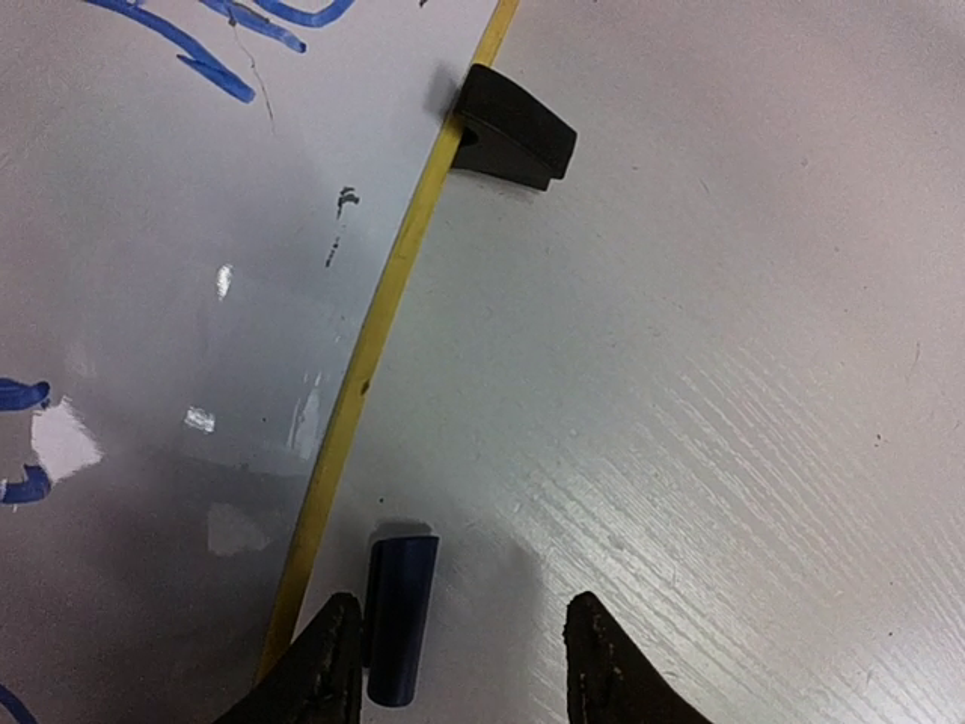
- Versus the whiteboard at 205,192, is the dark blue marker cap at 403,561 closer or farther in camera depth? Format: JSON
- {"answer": "farther"}
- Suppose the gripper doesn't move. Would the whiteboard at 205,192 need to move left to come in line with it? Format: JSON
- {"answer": false}
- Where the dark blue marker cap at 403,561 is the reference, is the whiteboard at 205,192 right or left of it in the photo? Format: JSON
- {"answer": "left"}
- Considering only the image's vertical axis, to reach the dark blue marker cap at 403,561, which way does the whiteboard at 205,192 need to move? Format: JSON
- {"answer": "down"}
